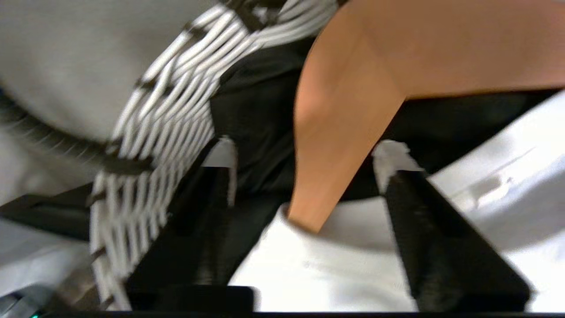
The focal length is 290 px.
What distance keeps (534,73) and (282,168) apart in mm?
105

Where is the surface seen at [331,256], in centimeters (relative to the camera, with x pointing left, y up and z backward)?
(-2.3, -4.7, -13.6)

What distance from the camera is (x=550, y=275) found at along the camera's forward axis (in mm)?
117

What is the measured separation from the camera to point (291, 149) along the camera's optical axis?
0.146m

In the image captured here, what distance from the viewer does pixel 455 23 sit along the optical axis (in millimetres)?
87

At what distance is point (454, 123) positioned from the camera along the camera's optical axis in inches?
5.31

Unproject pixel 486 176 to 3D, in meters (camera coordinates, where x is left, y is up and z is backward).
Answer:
(-0.094, -0.008, -0.131)

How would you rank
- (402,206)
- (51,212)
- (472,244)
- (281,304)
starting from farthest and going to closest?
(51,212) → (281,304) → (402,206) → (472,244)

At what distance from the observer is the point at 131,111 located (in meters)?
0.144

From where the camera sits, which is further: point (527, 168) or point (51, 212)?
point (51, 212)

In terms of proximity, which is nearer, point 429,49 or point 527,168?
point 429,49

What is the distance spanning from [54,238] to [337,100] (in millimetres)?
318

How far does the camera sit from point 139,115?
0.486 ft

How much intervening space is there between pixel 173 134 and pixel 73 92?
45.4cm

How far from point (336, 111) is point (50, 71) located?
1.937ft

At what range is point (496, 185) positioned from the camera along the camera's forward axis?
12.8 cm

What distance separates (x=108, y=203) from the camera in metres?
0.167

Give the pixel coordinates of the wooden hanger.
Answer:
(349, 102)
